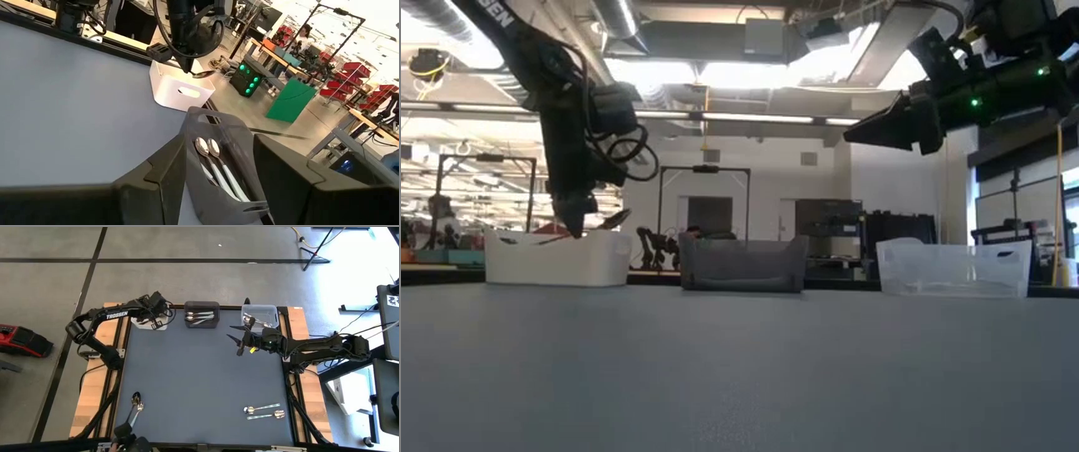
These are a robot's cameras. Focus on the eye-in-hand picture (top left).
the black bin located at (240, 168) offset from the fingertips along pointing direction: 25.6cm
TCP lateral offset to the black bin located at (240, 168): 7.6cm to the right
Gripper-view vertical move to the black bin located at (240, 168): down
